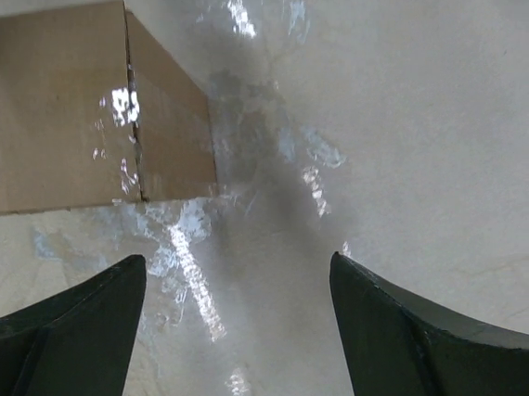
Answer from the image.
What is the separation between the fingertips and the box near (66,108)? Answer: 82 millimetres
